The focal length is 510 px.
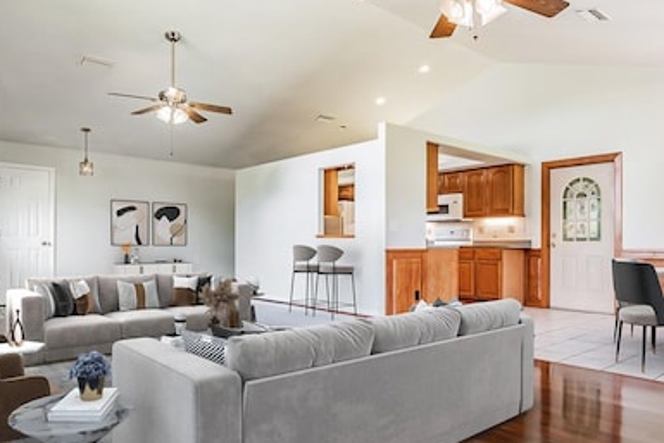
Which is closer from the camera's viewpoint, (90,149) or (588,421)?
(588,421)

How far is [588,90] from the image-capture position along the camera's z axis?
7.51m

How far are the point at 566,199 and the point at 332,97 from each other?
13.6 ft

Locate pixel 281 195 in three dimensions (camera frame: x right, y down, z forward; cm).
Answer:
(-84, -44, 915)

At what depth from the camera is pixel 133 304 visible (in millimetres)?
5445

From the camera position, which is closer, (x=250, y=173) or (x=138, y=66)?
(x=138, y=66)

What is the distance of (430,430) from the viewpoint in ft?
8.37

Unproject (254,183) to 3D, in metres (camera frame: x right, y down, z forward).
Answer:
(-1.42, -0.69, 9.85)

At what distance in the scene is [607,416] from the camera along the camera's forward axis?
309cm

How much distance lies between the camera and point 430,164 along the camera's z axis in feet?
24.3

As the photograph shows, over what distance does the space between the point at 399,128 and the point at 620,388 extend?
436 centimetres

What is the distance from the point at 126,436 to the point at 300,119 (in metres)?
7.42

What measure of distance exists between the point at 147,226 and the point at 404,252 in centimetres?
595

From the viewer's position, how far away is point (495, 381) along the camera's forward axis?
297 centimetres

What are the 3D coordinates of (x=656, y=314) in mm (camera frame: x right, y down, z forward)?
(2882, 825, 4230)

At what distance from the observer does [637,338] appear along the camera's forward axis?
5.38 m

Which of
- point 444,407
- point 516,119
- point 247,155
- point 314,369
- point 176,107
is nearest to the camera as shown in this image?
point 314,369

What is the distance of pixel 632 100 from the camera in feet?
23.1

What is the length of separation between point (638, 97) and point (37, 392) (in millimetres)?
7699

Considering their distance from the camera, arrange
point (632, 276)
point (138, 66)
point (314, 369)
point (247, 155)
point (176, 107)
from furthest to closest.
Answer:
point (247, 155), point (138, 66), point (176, 107), point (632, 276), point (314, 369)

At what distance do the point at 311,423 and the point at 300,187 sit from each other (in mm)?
6813

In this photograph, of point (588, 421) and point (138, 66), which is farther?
point (138, 66)

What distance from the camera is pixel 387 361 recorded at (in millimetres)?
2350
